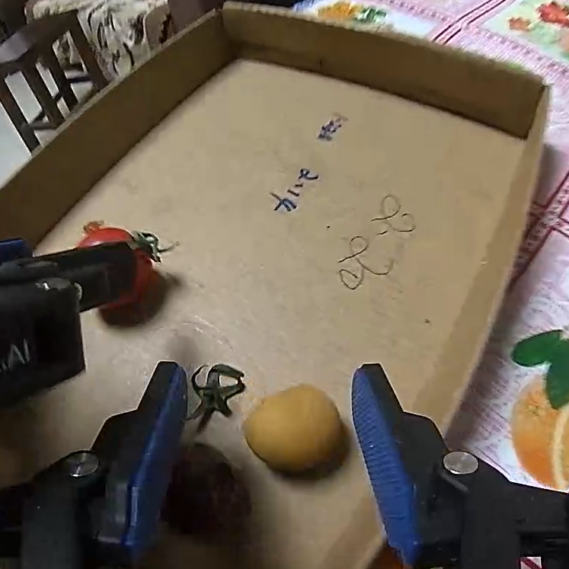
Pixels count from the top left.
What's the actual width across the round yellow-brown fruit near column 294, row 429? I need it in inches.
1.1 inches
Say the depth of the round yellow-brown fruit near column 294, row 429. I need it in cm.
12.9 centimetres
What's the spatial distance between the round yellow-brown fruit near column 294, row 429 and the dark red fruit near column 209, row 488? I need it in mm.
31 millimetres
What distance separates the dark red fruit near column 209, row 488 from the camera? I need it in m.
0.123 metres
